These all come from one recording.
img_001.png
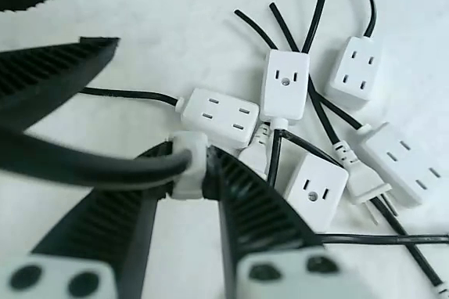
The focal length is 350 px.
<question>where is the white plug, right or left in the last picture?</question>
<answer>right</answer>
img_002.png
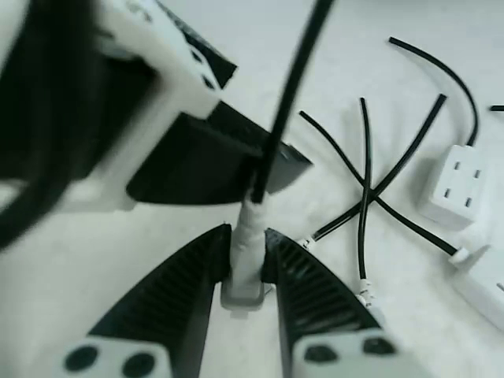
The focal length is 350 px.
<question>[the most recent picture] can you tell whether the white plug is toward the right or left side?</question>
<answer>right</answer>
